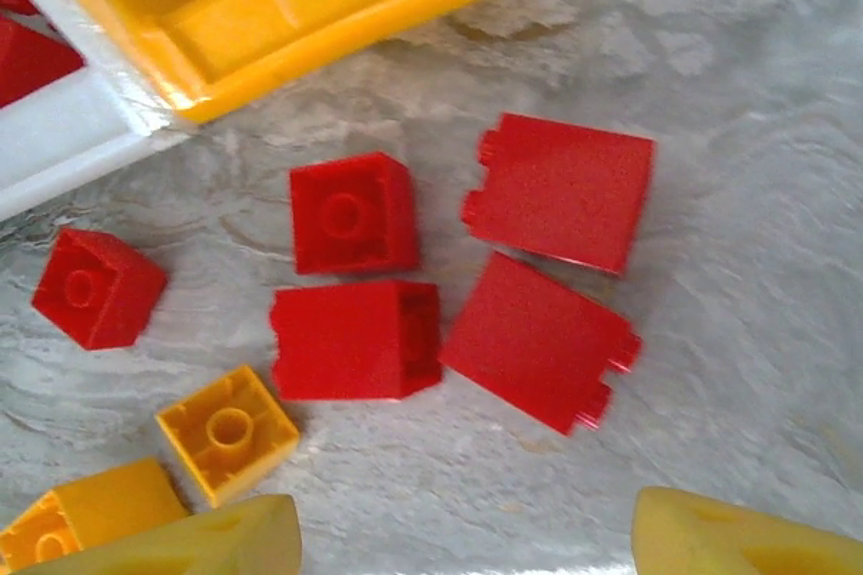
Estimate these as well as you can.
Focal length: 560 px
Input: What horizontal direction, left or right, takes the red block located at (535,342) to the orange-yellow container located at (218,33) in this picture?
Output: Left.
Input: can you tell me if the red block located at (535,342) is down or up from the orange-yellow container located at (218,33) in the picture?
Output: Down.
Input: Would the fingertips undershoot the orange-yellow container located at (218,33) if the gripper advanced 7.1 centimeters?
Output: Yes.
